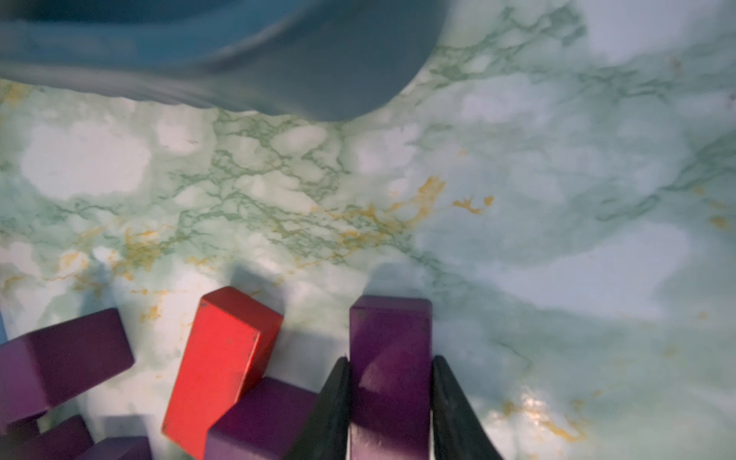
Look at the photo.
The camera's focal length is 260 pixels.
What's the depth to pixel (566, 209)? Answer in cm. around 9.0 cm
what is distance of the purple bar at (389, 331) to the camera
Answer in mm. around 86 mm
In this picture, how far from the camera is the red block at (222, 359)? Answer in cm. around 10.1 cm
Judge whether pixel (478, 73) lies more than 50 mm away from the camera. yep
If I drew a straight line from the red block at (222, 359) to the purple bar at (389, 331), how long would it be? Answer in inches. around 2.7 in
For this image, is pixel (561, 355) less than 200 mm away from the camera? yep
